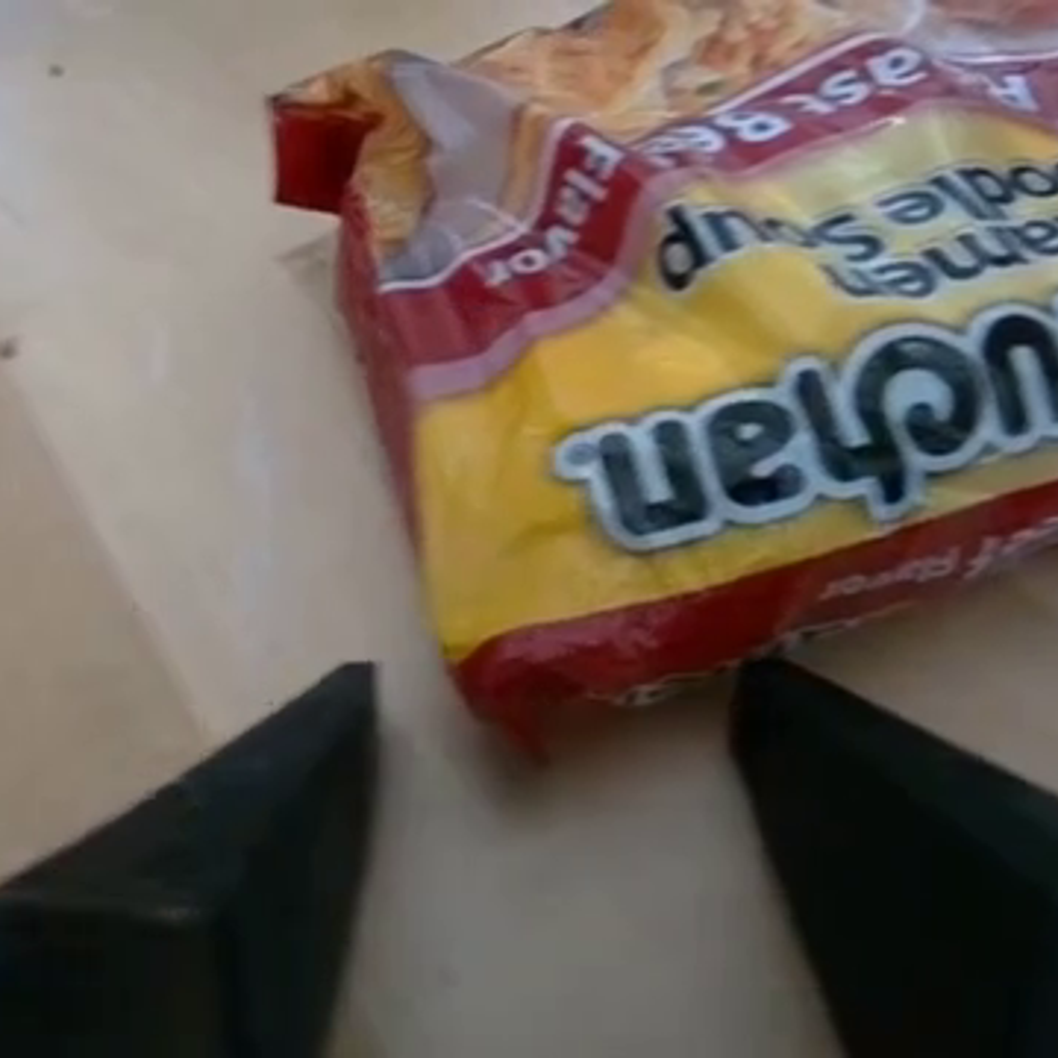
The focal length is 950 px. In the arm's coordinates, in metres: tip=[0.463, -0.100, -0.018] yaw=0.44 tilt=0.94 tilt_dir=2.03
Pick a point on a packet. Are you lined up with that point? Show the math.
Packet: pixel (836, 312)
Going straight down, the gripper lands at: (557, 694)
Offset right in the image ≈ 0.025 m
Offset up in the image ≈ 0.019 m
Image right, in the arm's axes = (cos(yaw), sin(yaw)) = (cos(0.44), sin(0.44)) = (0.905, 0.426)
Image up, in the arm's axes = (-sin(yaw), cos(yaw)) = (-0.426, 0.905)
Move = offset right × image right + offset up × image up = 0.025 × (0.905, 0.426) + 0.019 × (-0.426, 0.905) = (0.015, 0.028) m
Goal = tip + move = (0.463, -0.100) + (0.015, 0.028) = (0.478, -0.072) m
Length of the move = √(0.015² + 0.028²) = 0.032 m
Lined up (within 0.02 m)? 0.032 ≥ 0.02, so no
